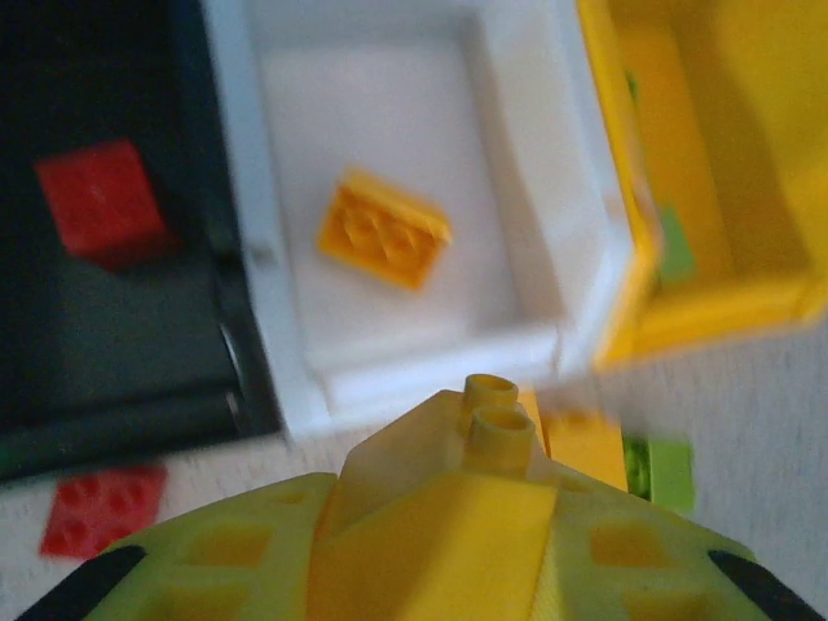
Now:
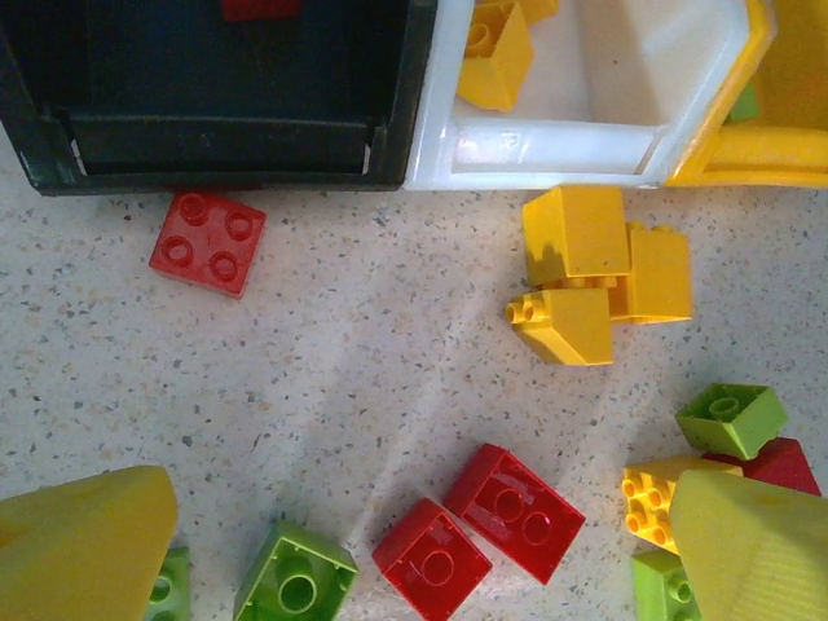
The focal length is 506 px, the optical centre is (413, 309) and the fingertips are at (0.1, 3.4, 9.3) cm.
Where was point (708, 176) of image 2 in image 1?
[641, 347]
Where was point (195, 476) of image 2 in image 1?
out of view
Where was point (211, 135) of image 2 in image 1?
[65, 443]
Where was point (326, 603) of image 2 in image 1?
out of view
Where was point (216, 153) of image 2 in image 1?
[81, 450]
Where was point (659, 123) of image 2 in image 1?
[562, 317]
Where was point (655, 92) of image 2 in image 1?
[558, 280]
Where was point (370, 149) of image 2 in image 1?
[235, 410]
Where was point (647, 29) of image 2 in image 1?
[543, 214]
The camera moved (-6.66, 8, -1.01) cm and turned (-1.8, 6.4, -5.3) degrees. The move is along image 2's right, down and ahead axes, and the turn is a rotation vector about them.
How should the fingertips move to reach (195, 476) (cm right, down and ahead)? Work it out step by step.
Match in image 1: out of view, so can't triangulate
Depth ≈ 18.5 cm
Right of the camera ≈ -8.1 cm
Down from the camera ≈ 6.2 cm
Offset = (right, down, depth) − fingertips = (-8.1, 6.2, 18.5) − (0.1, 3.4, 9.3) = (-8.2, 2.8, 9.2) cm
Between the fingers? no
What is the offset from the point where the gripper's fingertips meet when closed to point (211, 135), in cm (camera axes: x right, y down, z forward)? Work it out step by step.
Match in image 1: (65, 443)
Lens distortion: small
Corrected for the turn = (65, 443) rotated by (1.8, -6.4, 5.3) degrees = (-34, 399)
Disparity in y = 399 − 135 = 264 px
Pixels from centre = 399 − 309 = 90 px
Depth = (focal length × move down − pixels from centre × move ahead) / disparity = (506 × 8 − 90 × (-1.01)) / 264 = (4048 − (-90.9)) / 264 = 4138.9 / 264 = 15.7 cm
Right of the camera = (x − centre x) × depth / focal length = (211 − 413) × 15.7 / 506 = -6.3 cm
Down from the camera = (y − centre y) × depth / focal length = (135 − 309) × 15.7 / 506 = -5.4 cm
Offset = (right, down, depth) − fingertips = (-6.3, -5.4, 15.7) − (0.1, 3.4, 9.3) = (-6.4, -8.8, 6.4) cm
Between the fingers? no
